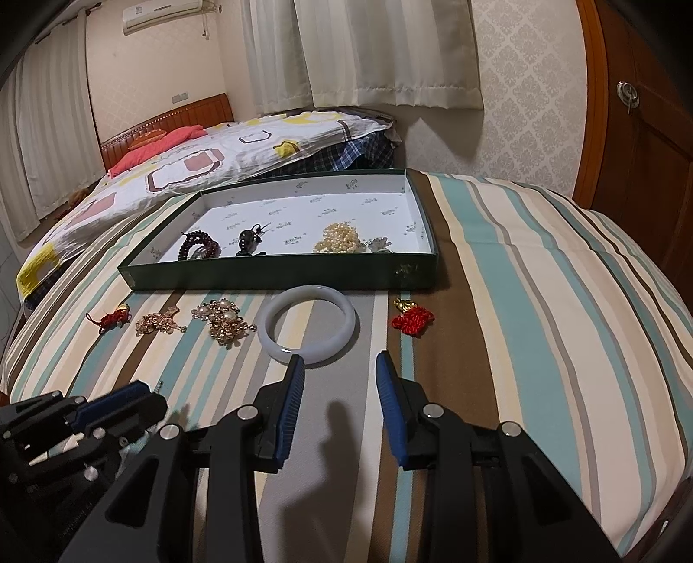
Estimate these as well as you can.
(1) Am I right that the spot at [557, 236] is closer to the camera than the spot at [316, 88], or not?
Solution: yep
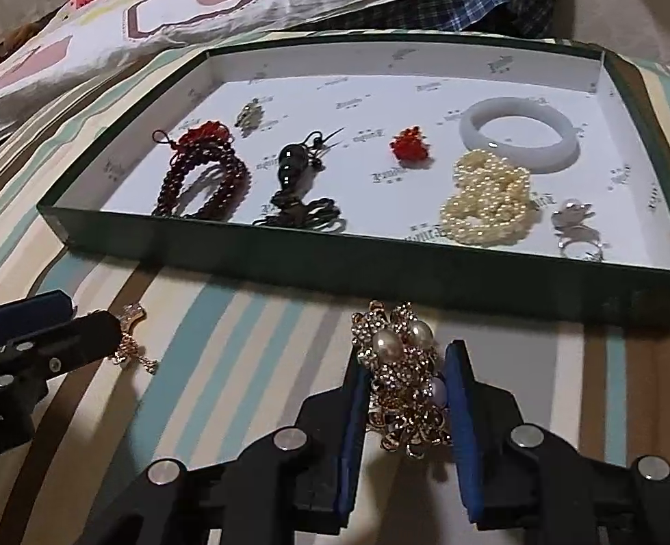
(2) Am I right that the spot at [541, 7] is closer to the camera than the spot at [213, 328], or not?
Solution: nope
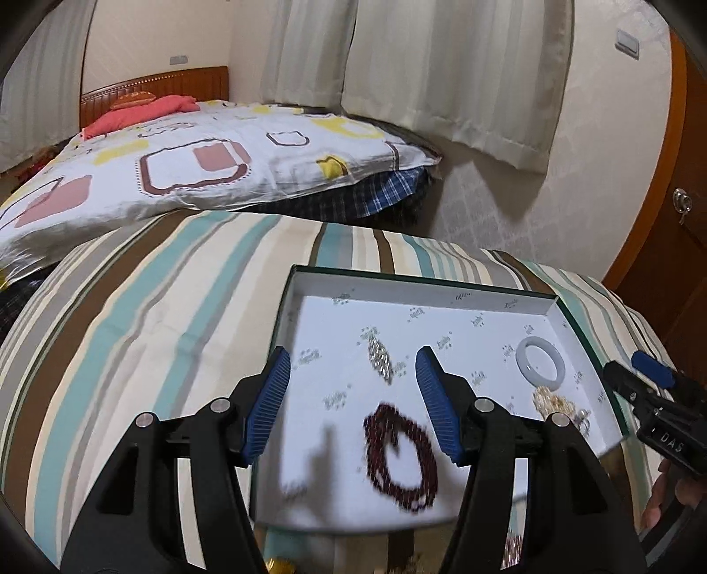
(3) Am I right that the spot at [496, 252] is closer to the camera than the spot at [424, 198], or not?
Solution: yep
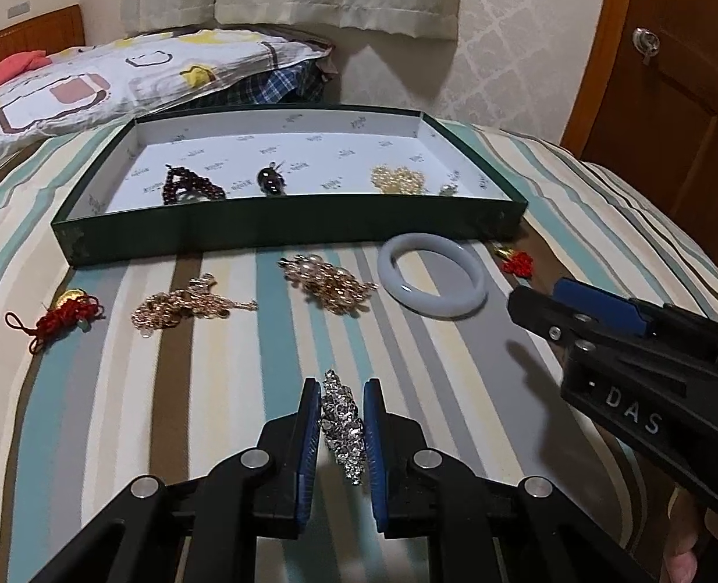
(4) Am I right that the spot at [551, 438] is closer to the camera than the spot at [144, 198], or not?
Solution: yep
